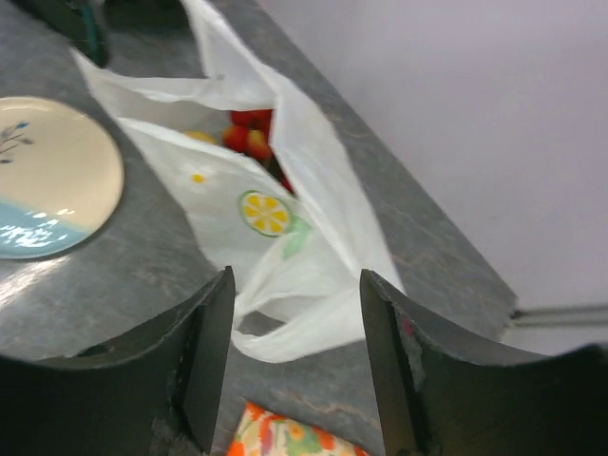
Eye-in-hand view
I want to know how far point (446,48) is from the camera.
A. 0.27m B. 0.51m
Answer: B.
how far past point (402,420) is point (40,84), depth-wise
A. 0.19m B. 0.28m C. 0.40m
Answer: C.
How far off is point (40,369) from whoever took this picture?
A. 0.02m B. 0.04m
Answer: B.
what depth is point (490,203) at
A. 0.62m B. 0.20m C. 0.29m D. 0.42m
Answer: A.
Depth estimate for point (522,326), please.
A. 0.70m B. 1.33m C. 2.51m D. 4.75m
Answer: A.
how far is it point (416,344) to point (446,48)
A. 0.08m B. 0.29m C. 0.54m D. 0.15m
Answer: C.
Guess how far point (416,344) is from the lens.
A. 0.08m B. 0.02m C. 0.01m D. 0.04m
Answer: A.
